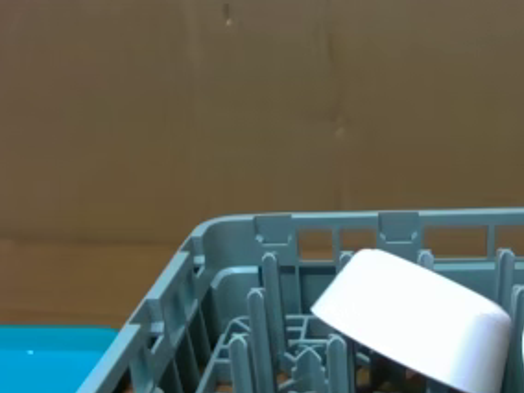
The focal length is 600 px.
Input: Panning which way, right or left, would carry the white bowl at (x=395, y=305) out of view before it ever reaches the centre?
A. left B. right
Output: A
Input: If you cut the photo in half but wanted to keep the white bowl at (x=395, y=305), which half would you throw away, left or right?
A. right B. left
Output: B
